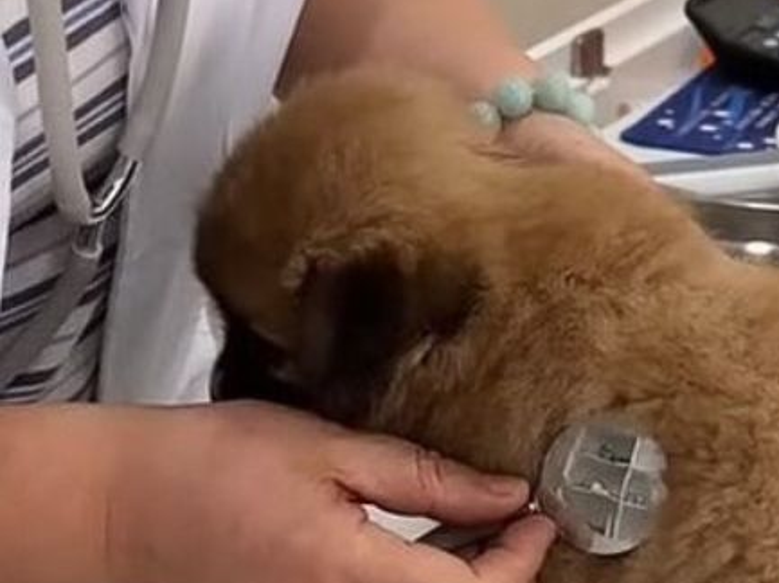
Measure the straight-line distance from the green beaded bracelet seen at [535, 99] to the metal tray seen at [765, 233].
0.23m.
